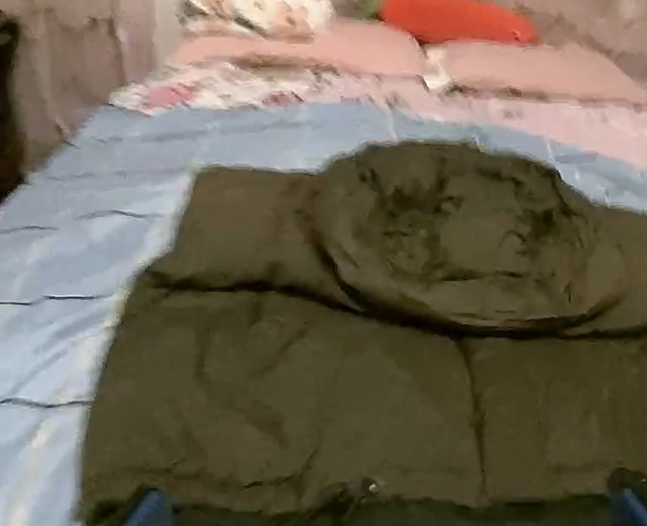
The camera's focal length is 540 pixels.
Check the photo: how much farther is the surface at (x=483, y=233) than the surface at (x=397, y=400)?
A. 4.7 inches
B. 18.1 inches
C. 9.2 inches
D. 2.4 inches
A
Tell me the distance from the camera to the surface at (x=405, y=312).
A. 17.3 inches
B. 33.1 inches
A
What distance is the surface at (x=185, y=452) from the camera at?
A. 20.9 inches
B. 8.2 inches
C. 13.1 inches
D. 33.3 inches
C
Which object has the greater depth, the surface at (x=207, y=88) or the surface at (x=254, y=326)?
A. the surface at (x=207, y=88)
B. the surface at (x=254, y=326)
A
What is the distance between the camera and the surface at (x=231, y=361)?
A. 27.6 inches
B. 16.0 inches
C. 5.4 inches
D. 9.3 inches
B
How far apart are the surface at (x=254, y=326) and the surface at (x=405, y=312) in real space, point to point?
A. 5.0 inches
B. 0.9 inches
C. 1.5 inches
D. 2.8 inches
A
